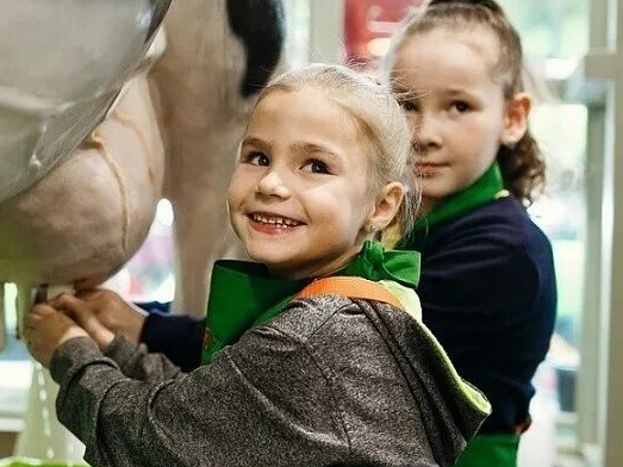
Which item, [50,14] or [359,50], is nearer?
[50,14]

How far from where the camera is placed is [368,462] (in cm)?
68

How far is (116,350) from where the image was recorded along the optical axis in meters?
0.80

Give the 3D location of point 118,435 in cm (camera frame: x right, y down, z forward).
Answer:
(-13, 13, 68)

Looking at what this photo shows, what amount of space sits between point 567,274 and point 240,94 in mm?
1281

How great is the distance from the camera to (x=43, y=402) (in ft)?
3.43

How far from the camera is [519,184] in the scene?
43.3 inches

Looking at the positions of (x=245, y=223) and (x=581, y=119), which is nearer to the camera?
(x=245, y=223)

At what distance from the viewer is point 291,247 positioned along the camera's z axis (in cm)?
70

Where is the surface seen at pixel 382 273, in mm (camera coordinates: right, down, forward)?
(50, 28, 742)

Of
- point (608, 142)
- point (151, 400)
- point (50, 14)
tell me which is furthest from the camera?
point (608, 142)

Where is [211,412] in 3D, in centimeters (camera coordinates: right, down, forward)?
(-6, 11, 67)

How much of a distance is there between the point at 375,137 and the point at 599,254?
1.09 meters

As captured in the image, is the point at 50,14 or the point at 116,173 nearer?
the point at 50,14

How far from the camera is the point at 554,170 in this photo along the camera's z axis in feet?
3.85

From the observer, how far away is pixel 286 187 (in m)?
0.70

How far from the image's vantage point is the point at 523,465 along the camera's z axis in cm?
143

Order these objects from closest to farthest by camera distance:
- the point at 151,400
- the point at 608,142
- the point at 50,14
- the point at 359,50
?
the point at 50,14, the point at 151,400, the point at 608,142, the point at 359,50

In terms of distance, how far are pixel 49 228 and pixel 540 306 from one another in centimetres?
46

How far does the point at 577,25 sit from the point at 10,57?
1600 millimetres

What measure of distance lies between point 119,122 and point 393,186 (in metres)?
0.21

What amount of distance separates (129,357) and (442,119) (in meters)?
0.36

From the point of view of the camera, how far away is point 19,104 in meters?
0.48
